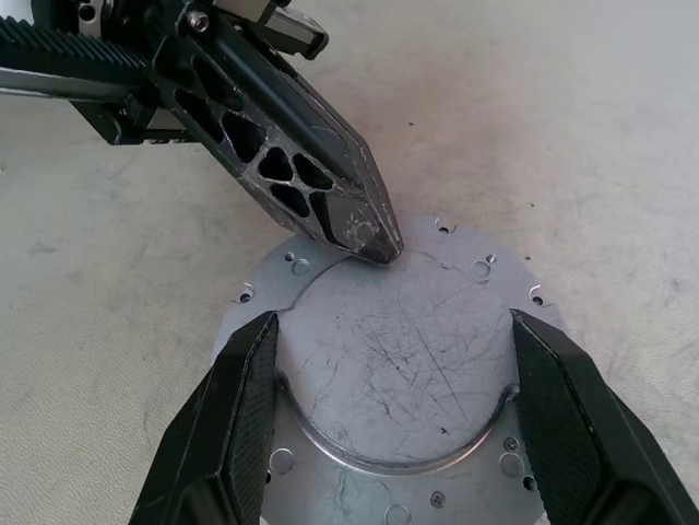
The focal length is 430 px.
Could you estimate how far the silvery round disc @ (399, 372) is from the camera, in centimeters?
9.8 cm, roughly.
Give me the depth of the surface at (190, 55). Measure in centimeters.
Around 9.5 cm.
What distance is the surface at (390, 298) from the camera at, in centimeters?
That's 10.8 cm.
Distance of the surface at (190, 55) relative to the silvery round disc @ (399, 372), in centimeters?
roughly 8.5 cm
Range to the surface at (319, 346), in centimeters?
The surface at (319, 346) sits about 10.2 cm away.
So how far is the surface at (494, 167) from the surface at (459, 374), in centimeters?
I'd say 10.6 cm.
Using depth, how far is the surface at (205, 89) from the surface at (319, 346), in centimeters?
About 6.4 cm, straight-line.
